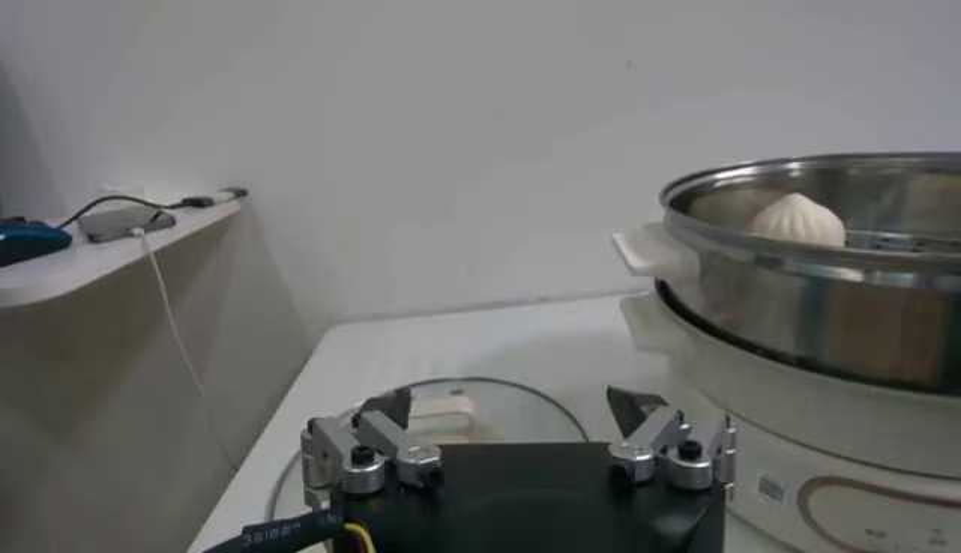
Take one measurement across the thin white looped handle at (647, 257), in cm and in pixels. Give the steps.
Physical size ~ 4.2 cm
Opposite edges: (625, 264), (686, 246)
Size in the image = sqrt((686 - 625)**2 + (264 - 246)**2) = 64 px
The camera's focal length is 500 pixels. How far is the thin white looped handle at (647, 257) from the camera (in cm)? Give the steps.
Depth = focal length * physical size / size in the image = 500 * 4.2 / 64 = 32.8 cm
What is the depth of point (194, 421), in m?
0.863
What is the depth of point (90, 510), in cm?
94.3
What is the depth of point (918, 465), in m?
0.260
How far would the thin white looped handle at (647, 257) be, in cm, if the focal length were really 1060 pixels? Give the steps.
Depth = focal length * physical size / size in the image = 1060 * 4.2 / 64 = 69.6 cm
